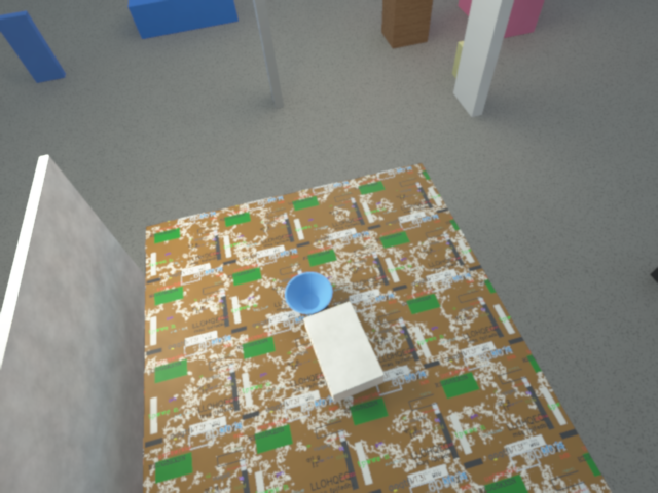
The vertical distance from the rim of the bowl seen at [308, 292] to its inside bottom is 4.6 cm.
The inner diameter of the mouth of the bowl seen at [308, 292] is 10.6 cm.
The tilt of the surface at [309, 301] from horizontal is 0 deg.
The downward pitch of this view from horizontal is 54 deg.
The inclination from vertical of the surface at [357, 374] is 90 deg.
